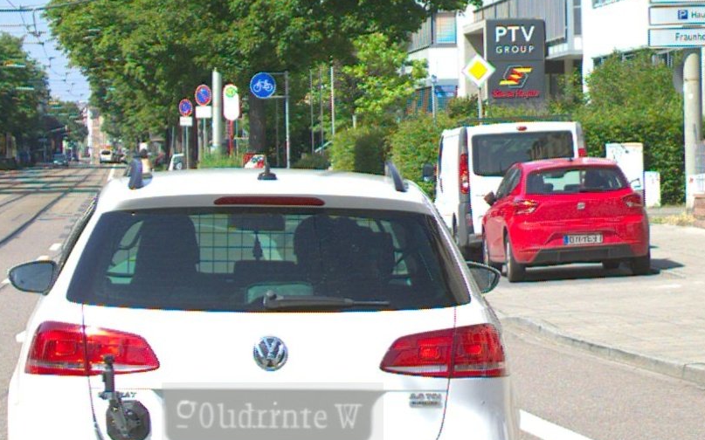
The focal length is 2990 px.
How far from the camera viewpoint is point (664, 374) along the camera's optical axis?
68.8 feet

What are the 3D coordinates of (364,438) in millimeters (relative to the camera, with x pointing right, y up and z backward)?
(36, -659, -9089)

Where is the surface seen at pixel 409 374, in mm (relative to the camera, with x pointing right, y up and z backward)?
(174, -467, -9121)

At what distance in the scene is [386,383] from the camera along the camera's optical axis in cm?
910

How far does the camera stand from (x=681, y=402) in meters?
18.2

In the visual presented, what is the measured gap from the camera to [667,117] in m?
64.1

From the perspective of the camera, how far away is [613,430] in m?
16.3

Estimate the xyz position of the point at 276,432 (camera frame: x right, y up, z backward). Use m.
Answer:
(-0.23, -0.64, -9.12)

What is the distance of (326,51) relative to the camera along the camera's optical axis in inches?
2841

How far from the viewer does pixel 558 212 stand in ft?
116

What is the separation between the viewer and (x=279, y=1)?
70.5 meters

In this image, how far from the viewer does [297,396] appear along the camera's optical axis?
9.38 m
